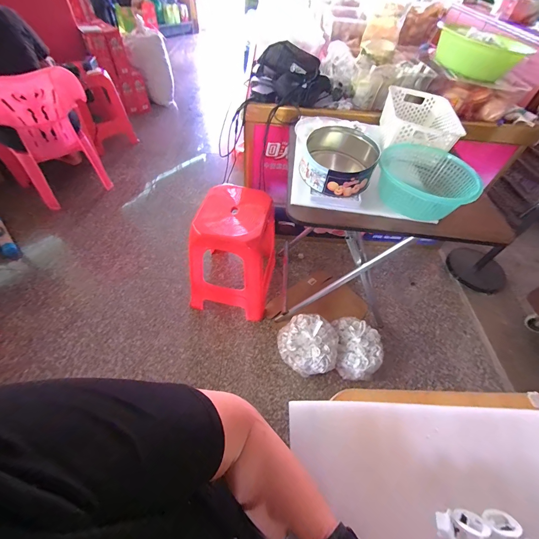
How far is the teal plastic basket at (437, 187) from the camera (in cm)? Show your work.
Endpoints: (378, 184), (483, 184)
True size ≈ 26.7 cm
Apparent size = 483 - 378 = 105 px
Focal length ≈ 270 px
Depth = focal length × true size / apparent size = 270 × 26.7 / 105 = 68.7 cm
